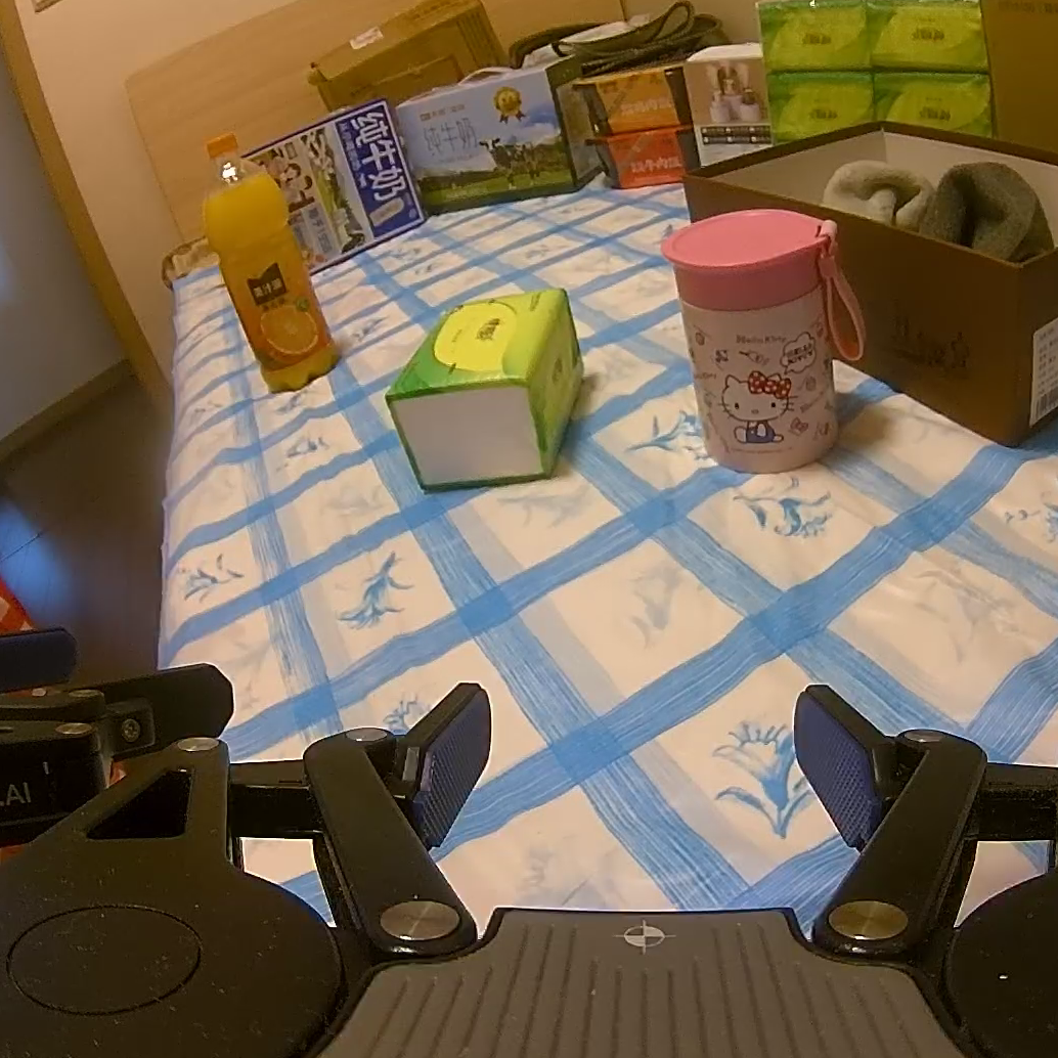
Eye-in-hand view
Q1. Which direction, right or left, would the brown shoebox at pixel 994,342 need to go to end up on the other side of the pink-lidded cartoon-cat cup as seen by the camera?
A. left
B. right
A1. A

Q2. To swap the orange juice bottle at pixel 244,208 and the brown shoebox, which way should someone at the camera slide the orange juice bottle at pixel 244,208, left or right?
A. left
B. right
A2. B

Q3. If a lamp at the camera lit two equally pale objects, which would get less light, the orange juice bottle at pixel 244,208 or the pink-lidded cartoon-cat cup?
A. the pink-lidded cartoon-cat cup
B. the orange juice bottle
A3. B

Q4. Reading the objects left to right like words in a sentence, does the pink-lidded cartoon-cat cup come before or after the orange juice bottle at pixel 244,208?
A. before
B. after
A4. B

